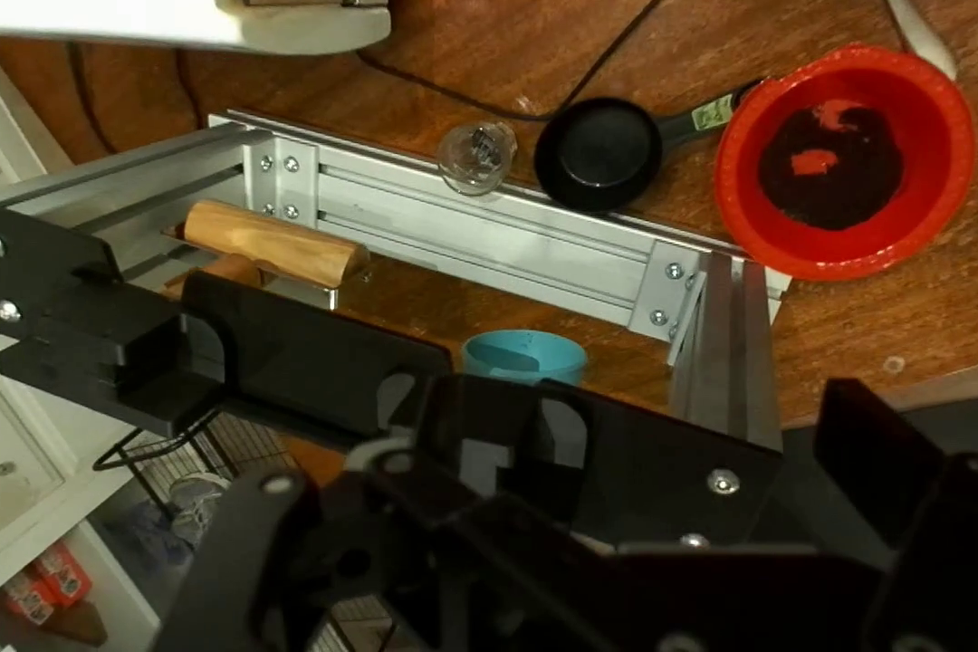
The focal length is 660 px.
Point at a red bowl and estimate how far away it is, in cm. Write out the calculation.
Pixel: (876, 78)
Opposite edges: (803, 67), (889, 265)
Size in pixels = sqrt((889 - 803)^2 + (265 - 67)^2) = 216 px
True size ≈ 14.3 cm
Distance = focal length * true size / size in pixels = 660 * 14.3 / 216 = 43.7 cm
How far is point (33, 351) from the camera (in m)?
0.31
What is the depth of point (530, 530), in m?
0.09
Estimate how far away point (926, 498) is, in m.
0.10
